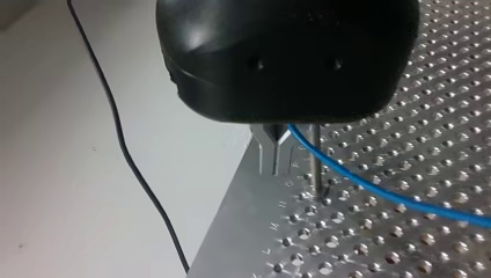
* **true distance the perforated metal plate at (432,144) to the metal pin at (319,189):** 10 cm
